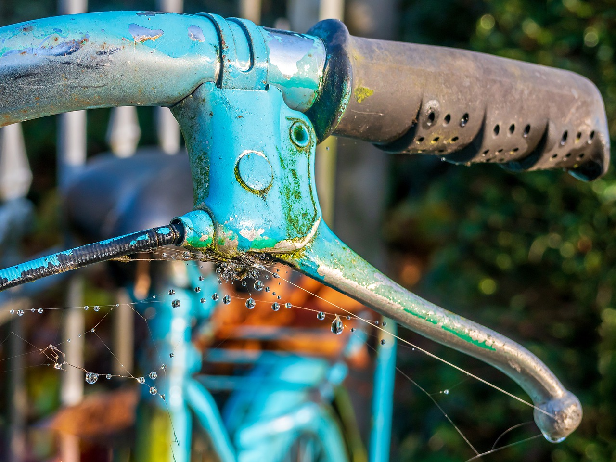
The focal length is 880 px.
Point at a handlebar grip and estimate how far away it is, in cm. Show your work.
Pixel: (464, 106)
Edge pixels: (326, 71), (607, 138)
Span in pixels = √((607 − 326)² + (138 − 71)²) = 289 px
Real span ≈ 11.0 cm
Distance from the camera = focal length × real span / span in pixels = 880 × 11.0 / 289 = 33.5 cm
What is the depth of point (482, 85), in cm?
33.2
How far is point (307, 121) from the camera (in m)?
0.306
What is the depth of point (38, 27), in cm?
26.5
